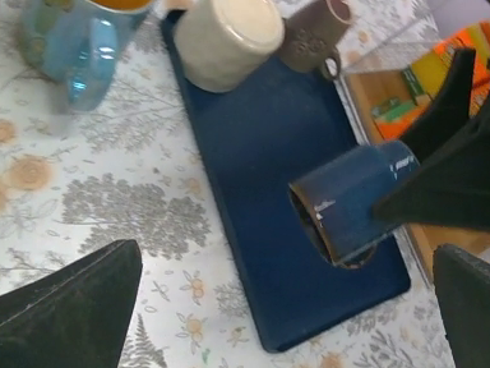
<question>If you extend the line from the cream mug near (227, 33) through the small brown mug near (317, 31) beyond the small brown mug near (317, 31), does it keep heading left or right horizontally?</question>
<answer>Right</answer>
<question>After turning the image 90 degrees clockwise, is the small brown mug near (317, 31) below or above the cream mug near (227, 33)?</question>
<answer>Below</answer>
